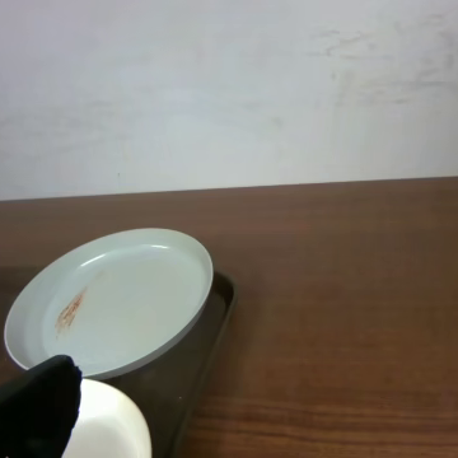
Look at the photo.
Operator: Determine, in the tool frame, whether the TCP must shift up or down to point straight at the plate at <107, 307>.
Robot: down
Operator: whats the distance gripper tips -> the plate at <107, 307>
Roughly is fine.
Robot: 35 centimeters
